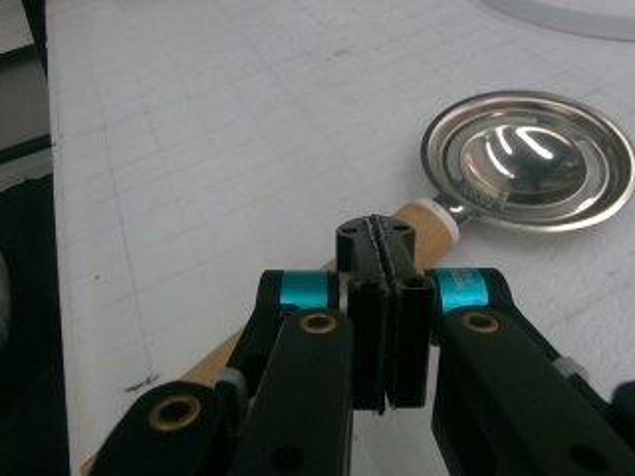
* **farther item, point (151, 260) vs point (344, 137):** Point (344, 137).
* **point (151, 260) to point (344, 137) dist:** 98 millimeters.
* **farthest of point (383, 322) and point (425, 161):** Point (425, 161).
* **point (540, 153) camera range:** 155 millimeters.
* **camera range to point (606, 44):** 214 millimeters.
* **est. distance point (155, 108) to point (606, 44):** 239 millimeters.
